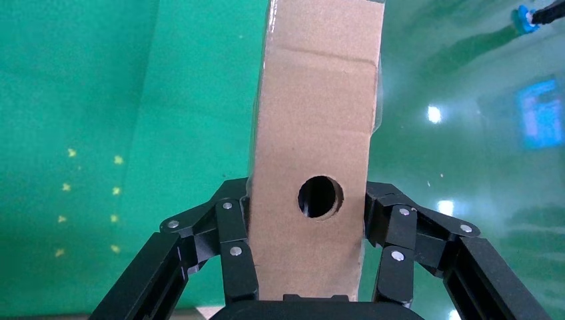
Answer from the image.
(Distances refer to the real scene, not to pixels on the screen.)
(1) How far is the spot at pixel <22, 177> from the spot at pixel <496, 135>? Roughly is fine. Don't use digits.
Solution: one hundred thirty-one centimetres
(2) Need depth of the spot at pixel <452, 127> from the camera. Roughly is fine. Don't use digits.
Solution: ninety-three centimetres
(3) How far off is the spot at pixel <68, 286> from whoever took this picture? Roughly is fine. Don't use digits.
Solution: forty-six centimetres
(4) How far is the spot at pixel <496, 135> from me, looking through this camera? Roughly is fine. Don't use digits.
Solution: one hundred two centimetres
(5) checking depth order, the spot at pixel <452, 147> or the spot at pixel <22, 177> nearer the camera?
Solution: the spot at pixel <22, 177>
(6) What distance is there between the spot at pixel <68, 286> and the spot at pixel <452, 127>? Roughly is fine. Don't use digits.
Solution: one hundred five centimetres
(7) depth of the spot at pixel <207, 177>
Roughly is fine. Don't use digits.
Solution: fifty-nine centimetres
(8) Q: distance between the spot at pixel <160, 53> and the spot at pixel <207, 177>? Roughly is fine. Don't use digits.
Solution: twenty-eight centimetres
